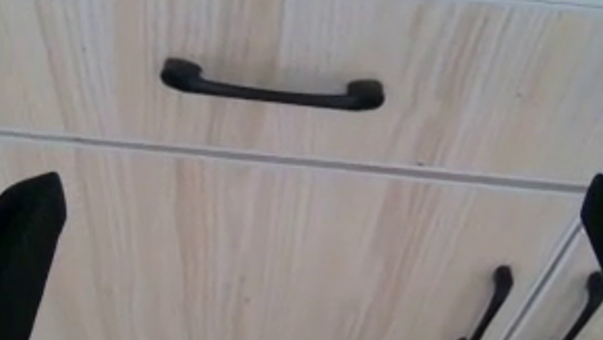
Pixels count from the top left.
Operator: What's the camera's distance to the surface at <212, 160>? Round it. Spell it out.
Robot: forty-three centimetres
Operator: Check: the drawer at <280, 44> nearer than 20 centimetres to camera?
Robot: nope
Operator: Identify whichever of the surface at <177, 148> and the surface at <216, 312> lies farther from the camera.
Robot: the surface at <216, 312>
